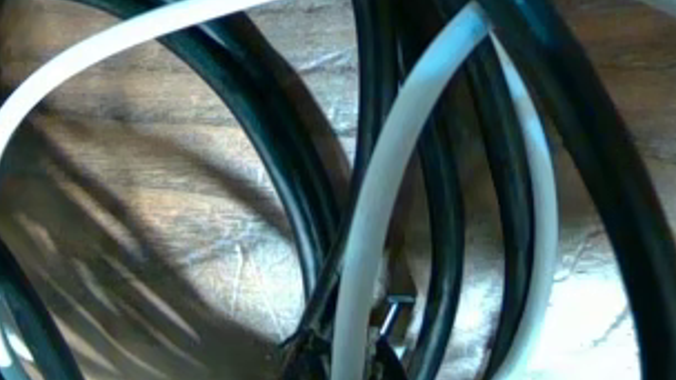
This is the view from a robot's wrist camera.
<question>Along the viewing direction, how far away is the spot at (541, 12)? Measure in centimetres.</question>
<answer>6.5 centimetres</answer>
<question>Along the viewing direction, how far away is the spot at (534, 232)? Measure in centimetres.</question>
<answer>9.8 centimetres</answer>
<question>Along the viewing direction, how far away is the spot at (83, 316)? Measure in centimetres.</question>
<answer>13.9 centimetres</answer>
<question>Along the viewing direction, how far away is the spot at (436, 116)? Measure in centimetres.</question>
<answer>9.6 centimetres</answer>
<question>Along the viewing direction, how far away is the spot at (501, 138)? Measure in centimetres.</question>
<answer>9.3 centimetres</answer>
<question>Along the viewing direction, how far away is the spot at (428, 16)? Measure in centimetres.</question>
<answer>9.2 centimetres</answer>
